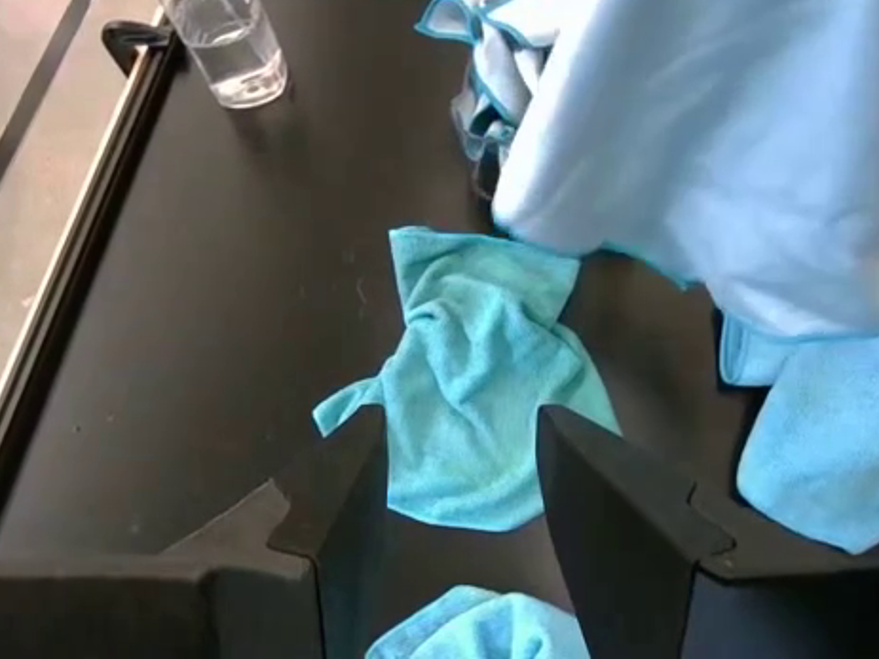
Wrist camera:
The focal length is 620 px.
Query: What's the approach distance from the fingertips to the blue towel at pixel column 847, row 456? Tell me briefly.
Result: 0.252m ahead.
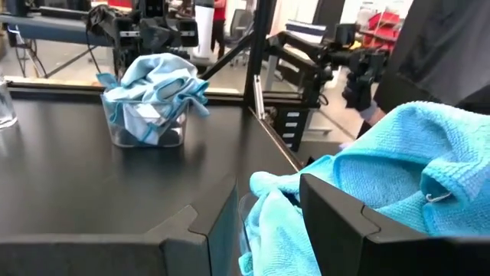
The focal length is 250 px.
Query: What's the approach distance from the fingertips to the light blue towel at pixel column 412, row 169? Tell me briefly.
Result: 0.060m ahead.
